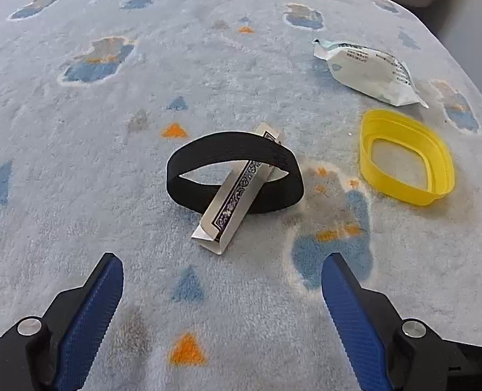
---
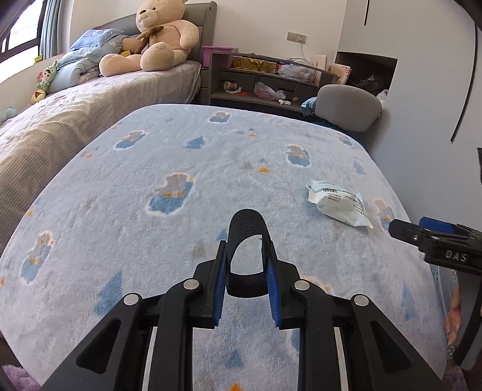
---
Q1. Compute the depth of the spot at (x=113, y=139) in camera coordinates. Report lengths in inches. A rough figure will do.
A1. 14

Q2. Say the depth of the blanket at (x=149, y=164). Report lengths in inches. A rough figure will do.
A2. 12

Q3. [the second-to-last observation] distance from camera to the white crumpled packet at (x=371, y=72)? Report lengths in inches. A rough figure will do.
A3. 10

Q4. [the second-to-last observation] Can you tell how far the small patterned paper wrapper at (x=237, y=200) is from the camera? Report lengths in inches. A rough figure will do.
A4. 6

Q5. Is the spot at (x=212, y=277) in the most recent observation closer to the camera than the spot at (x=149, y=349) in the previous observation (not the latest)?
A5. Yes

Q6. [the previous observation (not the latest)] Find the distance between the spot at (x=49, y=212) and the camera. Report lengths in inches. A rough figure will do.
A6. 6

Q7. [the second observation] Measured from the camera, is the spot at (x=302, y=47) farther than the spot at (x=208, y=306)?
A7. Yes

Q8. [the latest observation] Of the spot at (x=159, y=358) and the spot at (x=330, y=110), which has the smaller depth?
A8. spot at (x=159, y=358)

